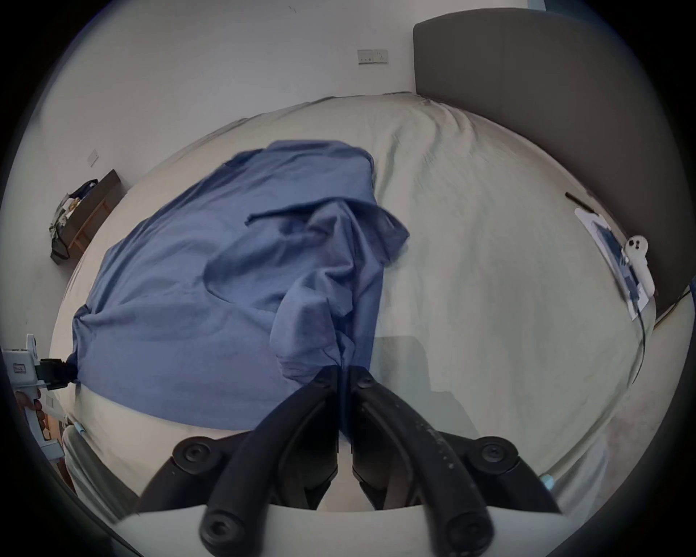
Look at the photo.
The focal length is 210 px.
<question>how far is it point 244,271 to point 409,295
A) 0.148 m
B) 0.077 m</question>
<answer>A</answer>
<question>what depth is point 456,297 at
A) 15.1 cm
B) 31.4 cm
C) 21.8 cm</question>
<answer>A</answer>
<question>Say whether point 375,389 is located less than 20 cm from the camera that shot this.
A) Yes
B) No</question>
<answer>A</answer>
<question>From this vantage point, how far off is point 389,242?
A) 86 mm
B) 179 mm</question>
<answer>B</answer>
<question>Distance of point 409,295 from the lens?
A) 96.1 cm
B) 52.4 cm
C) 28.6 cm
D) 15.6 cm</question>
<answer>D</answer>
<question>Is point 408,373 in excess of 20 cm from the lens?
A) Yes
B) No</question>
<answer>B</answer>
